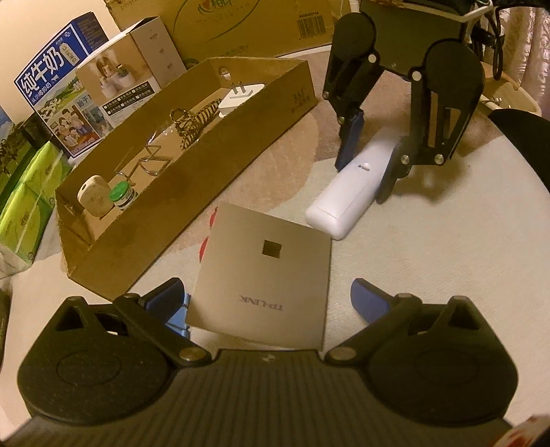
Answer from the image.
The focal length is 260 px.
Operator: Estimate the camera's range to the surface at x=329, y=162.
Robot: The depth is 0.242 m.
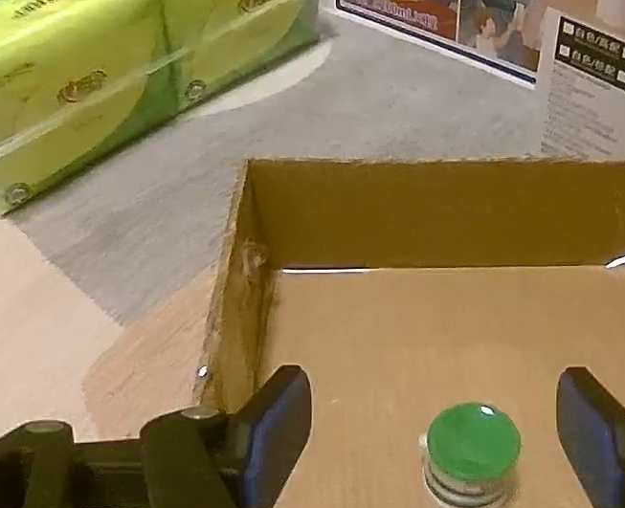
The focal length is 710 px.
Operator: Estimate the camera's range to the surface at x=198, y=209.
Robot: The depth is 0.366 m.
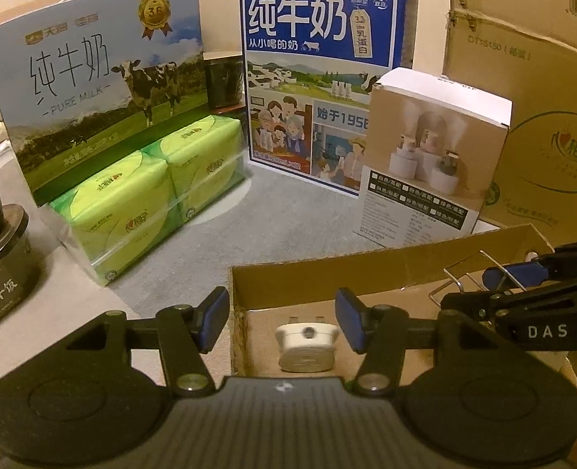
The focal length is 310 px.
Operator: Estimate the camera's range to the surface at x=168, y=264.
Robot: The depth is 0.326 m.
